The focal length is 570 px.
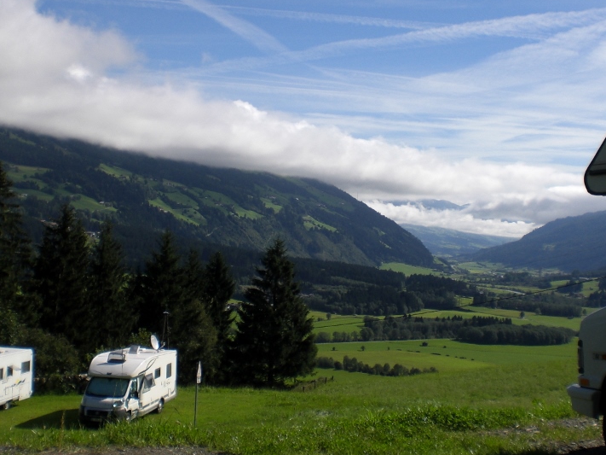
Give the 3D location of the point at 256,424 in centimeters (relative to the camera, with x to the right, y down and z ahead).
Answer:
(-114, 479, 1383)

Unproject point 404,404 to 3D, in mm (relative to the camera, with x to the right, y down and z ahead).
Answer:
(3044, 5297, 17038)

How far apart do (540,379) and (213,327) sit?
25.5 metres

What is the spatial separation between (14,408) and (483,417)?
2159 cm

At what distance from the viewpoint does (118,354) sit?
70.8ft

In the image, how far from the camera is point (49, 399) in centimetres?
2651

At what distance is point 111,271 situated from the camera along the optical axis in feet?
145

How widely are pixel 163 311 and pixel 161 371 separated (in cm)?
2319

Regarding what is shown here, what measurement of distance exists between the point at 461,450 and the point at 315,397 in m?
18.4

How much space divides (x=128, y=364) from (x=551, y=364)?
2297 centimetres

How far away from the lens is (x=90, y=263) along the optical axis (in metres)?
42.3

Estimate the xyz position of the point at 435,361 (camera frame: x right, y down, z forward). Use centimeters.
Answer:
(1470, 1489, 6314)

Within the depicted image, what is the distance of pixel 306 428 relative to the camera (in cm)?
988

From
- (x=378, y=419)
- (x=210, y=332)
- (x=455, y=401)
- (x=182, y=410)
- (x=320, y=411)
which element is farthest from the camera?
(x=210, y=332)

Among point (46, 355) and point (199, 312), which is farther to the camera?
point (199, 312)

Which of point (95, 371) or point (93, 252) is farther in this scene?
point (93, 252)

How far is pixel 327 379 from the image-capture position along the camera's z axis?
5076 cm

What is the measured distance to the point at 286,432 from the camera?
9.48 meters

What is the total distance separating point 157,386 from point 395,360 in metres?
45.6

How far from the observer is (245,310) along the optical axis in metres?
46.0

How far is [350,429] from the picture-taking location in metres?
9.39

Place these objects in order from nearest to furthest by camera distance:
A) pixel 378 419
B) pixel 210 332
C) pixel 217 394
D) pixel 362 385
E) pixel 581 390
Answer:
pixel 581 390
pixel 378 419
pixel 217 394
pixel 362 385
pixel 210 332

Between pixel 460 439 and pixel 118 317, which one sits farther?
pixel 118 317
